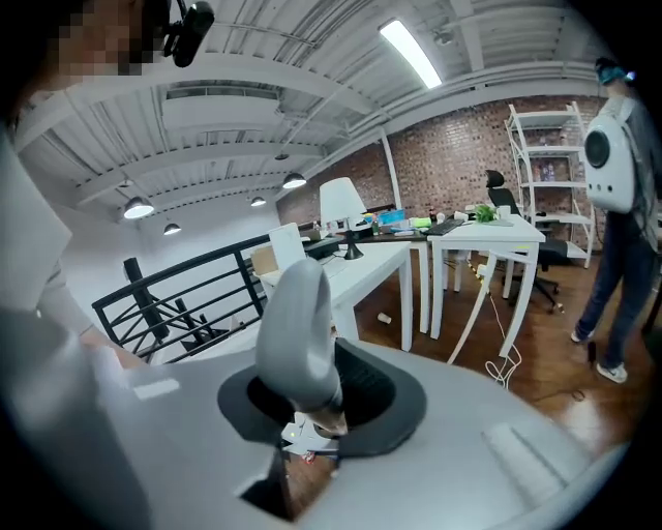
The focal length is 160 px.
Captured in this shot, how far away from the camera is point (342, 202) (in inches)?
24.59

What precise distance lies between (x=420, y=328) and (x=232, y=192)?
270.95 inches

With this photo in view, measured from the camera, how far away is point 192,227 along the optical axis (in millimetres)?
4589

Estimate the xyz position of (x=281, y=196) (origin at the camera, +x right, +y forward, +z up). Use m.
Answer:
(-1.897, 6.110, 2.693)

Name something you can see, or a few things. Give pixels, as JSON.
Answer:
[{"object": "grey grip", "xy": [295, 322]}]

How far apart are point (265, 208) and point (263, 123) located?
16.290ft

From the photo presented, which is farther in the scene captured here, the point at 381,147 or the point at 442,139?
the point at 381,147

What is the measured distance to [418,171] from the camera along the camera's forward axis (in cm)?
239.9

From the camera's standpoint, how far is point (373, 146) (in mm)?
2806

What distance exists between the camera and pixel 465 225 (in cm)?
82.3

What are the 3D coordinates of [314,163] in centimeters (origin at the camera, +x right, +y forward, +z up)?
(-37.4, 425.3, 294.2)

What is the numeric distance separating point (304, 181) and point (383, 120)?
78.37 inches

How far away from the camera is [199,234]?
15.621ft

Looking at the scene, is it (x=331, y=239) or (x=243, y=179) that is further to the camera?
(x=243, y=179)

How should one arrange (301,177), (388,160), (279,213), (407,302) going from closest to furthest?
(407,302), (388,160), (301,177), (279,213)

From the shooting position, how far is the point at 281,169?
4.609 m

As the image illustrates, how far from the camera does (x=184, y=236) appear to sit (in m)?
4.423

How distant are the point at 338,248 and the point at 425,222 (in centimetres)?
71.8
